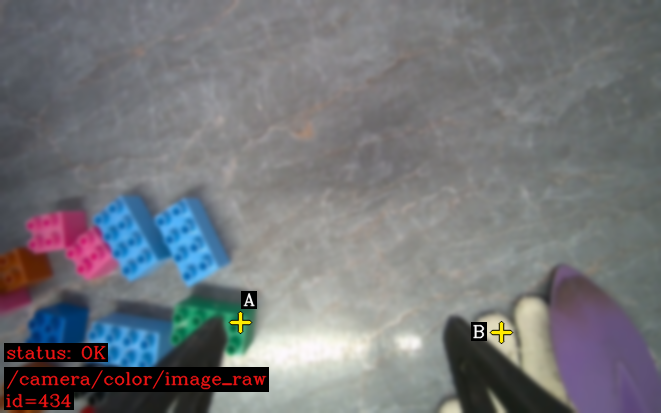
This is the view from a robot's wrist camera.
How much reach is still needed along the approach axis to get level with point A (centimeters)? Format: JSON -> {"result_cm": 6.4}
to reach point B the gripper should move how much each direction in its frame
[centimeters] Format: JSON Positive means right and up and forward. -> {"right_cm": 13.5, "up_cm": -8.4, "forward_cm": 6.1}
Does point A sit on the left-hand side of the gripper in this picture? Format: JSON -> {"result": true}
